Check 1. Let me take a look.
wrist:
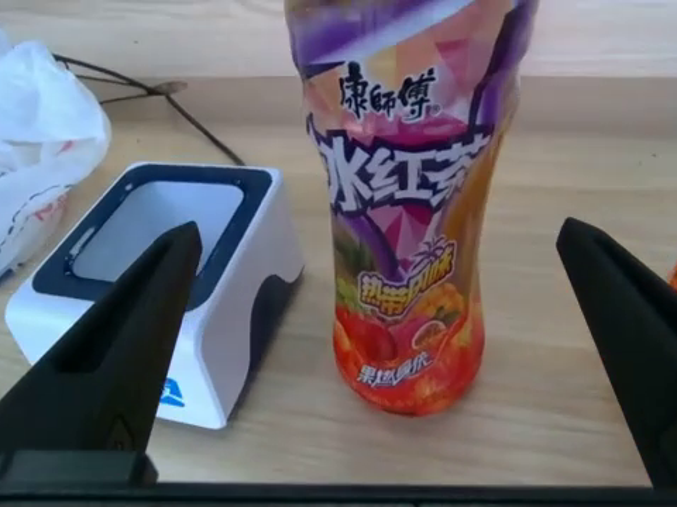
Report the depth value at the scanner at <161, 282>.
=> Approximately 9.5 cm.
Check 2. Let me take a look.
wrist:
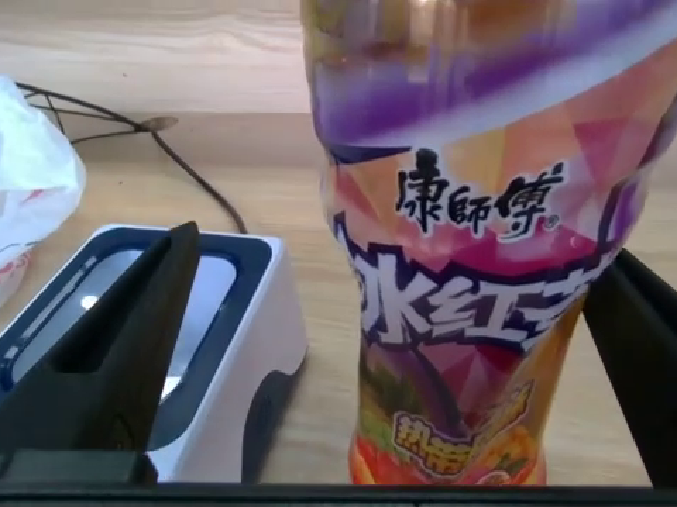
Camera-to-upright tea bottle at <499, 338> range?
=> About 8.1 cm from the camera.
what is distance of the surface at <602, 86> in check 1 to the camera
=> About 43.7 cm from the camera.
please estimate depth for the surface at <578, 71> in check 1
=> 46.1 cm or so.
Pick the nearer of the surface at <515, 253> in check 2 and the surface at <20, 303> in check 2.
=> The surface at <515, 253> in check 2, by the look of it.
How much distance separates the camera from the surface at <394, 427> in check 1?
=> The camera is 19.3 cm from the surface at <394, 427> in check 1.
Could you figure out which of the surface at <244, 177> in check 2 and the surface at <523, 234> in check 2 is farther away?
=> The surface at <244, 177> in check 2 sits farther back.
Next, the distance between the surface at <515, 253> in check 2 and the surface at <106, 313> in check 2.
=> I'd say 7.3 cm.
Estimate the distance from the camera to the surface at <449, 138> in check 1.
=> About 11.2 cm.
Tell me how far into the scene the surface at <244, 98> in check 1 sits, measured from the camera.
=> The camera is 52.2 cm from the surface at <244, 98> in check 1.
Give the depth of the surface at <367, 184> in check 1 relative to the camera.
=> About 12.4 cm.
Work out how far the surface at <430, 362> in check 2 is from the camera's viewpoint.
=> It's roughly 9.0 cm from the lens.
